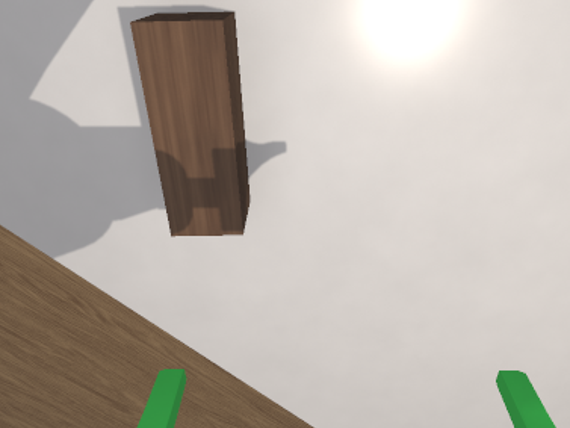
What's the fingertip-to-target distance if the target is the block? I need it in centimeters. Just the number.
20.0
Measure the gap from the fingertips to the point at 328,31. I need it in centimeters. Just the number.
24.9
Would the gripper still be short of the point at 250,330 after advancing 53 cm in the direction it points? Answer yes or no.
No
State whether the point at 250,330 appears left or right of the gripper.
left
